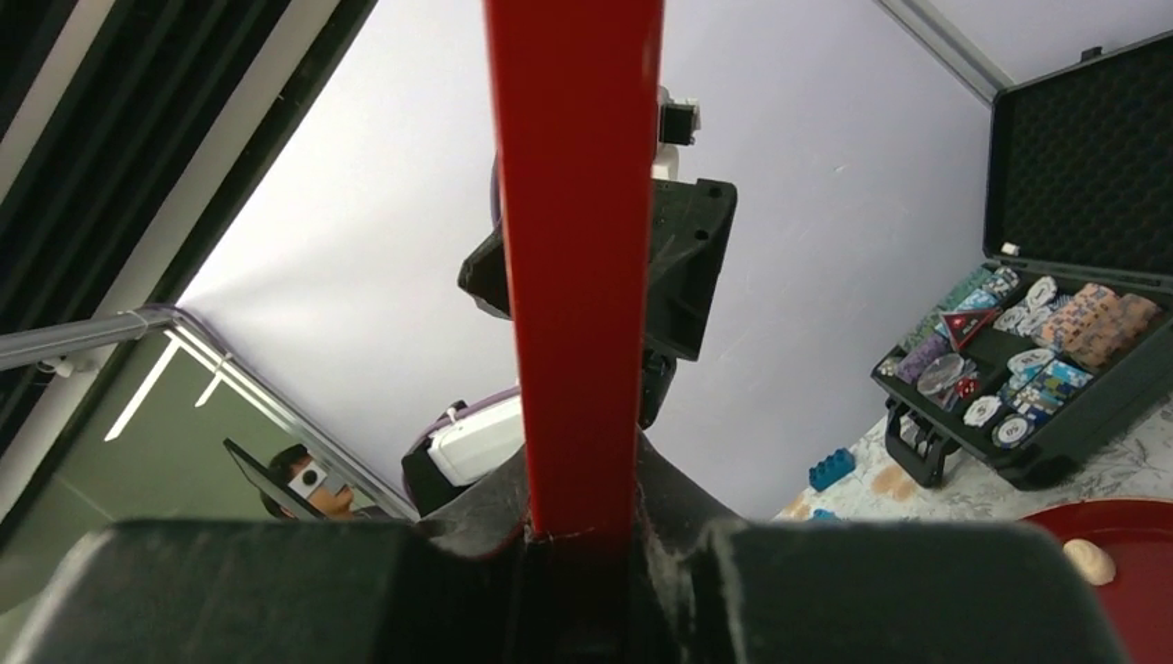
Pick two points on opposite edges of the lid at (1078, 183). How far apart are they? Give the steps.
Actual size ≈ 20.5 cm
Opposite edges: (1078, 65), (1078, 266)
Size in the image = 266 - 65 = 201 px
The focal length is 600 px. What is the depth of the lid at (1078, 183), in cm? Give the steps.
Depth = focal length × actual size / size in the image = 600 × 20.5 / 201 = 61.2 cm
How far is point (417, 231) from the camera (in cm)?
88.0
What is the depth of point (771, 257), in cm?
83.6
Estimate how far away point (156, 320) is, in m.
0.917
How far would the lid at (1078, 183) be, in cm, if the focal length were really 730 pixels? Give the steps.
Depth = focal length × actual size / size in the image = 730 × 20.5 / 201 = 74.5 cm
